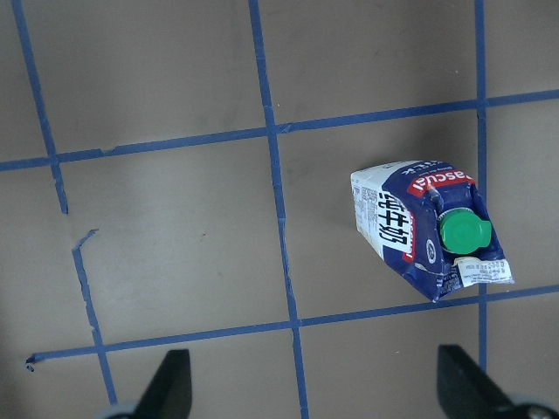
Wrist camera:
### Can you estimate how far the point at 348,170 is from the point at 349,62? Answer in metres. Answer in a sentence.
The vector from the point at 349,62 to the point at 348,170 has a length of 0.117 m.

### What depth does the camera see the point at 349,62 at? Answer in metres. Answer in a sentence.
Along the camera's viewing axis, the point at 349,62 is 0.438 m out.

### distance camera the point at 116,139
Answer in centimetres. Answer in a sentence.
The distance between the lens and the point at 116,139 is 44.8 cm.

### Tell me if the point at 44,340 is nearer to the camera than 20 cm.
No

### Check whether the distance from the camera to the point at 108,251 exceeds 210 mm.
Yes

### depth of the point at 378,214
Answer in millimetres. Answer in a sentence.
Relative to the camera, the point at 378,214 sits at a depth of 374 mm.

